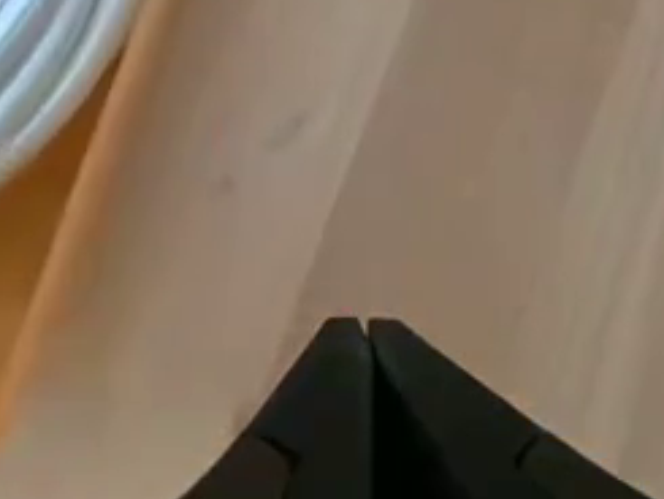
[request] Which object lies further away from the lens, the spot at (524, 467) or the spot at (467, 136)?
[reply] Depth comparison of the spot at (524, 467) and the spot at (467, 136): the farther is the spot at (467, 136).
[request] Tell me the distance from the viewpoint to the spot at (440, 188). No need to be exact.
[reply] The z-distance from the camera to the spot at (440, 188) is 8 inches.
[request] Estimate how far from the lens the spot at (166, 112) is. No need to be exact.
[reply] Along the camera's viewing axis, the spot at (166, 112) is 7 inches out.
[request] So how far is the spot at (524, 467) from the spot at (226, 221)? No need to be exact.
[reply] The direct distance between the spot at (524, 467) and the spot at (226, 221) works out to 5 inches.
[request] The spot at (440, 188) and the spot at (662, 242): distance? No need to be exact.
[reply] The real-world distance between the spot at (440, 188) and the spot at (662, 242) is approximately 2 inches.
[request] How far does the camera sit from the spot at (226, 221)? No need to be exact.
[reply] From the viewpoint of this photo, the spot at (226, 221) is 7 inches away.
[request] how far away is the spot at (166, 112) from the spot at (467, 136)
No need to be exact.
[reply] As the crow flies, the spot at (467, 136) to the spot at (166, 112) is 3 inches.
